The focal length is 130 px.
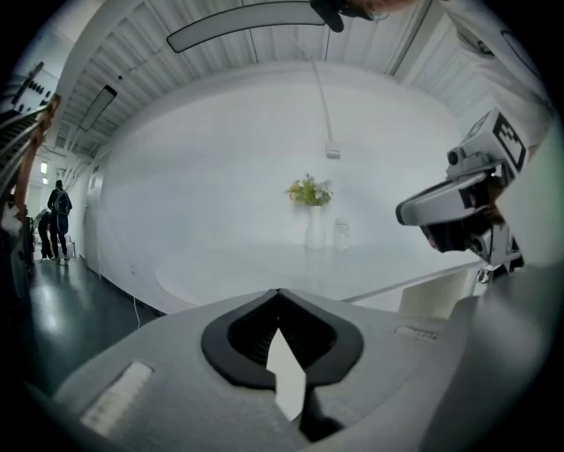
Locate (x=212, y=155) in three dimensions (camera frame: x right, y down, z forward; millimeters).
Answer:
(-488, -493, 842)

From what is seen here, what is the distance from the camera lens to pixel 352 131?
0.766 meters

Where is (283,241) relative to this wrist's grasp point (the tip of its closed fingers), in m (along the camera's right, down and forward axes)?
(0.008, 0.045, 0.643)

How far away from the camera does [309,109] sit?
0.806 m

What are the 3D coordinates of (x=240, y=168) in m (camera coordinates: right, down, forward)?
(-0.263, -0.364, 0.812)

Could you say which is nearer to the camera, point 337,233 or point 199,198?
point 337,233

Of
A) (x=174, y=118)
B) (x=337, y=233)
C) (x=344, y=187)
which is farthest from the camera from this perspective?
(x=174, y=118)

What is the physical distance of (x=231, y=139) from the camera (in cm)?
83.9

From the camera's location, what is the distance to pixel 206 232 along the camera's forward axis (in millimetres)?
802

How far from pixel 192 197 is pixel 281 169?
0.644m

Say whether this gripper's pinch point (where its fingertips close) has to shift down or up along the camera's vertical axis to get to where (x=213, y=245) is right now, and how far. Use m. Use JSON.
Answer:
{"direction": "down", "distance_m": 0.085}

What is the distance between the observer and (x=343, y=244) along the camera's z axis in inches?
26.08

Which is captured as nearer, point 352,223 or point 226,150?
point 352,223

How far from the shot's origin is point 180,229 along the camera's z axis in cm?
82.6

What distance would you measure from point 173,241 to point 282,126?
1.139 meters

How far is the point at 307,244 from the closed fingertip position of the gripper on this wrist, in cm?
52.9

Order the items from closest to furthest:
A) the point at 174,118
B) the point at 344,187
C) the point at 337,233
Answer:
the point at 337,233, the point at 344,187, the point at 174,118

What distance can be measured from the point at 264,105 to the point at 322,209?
0.928 m

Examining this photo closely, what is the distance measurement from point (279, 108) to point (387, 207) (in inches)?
40.78

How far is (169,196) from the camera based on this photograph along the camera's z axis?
2.811 ft

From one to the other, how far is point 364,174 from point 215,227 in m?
1.005

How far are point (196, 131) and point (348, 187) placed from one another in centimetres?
125.6

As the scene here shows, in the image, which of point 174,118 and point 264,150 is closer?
point 264,150

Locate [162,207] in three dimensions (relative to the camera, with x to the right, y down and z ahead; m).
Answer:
(-0.939, -0.129, 0.857)

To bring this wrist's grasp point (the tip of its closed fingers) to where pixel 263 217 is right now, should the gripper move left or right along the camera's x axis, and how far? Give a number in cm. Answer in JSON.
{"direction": "left", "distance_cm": 11.0}

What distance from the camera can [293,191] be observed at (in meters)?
0.607

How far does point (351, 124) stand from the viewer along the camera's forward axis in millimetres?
771
